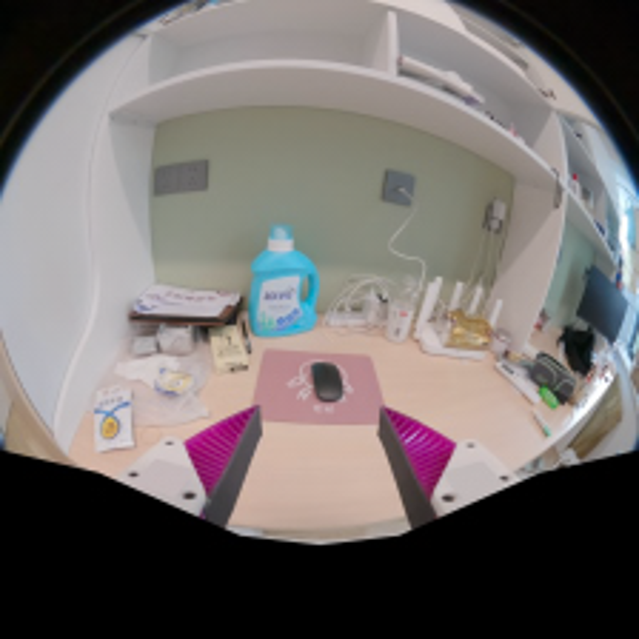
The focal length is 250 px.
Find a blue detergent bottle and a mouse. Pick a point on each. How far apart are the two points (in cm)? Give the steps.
Blue detergent bottle: pixel (275, 303), depth ≈ 59.3 cm
Mouse: pixel (326, 380), depth ≈ 50.1 cm
Difference across the image ≈ 20.3 cm
Depth difference = 59.3 - 50.1 = 9.2 cm
Distance = √(difference across the image² + depth difference²) = √(20.3² + 9.2²) = 22.3 cm
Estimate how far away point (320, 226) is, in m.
0.64
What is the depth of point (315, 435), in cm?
40.3
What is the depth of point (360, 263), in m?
0.70
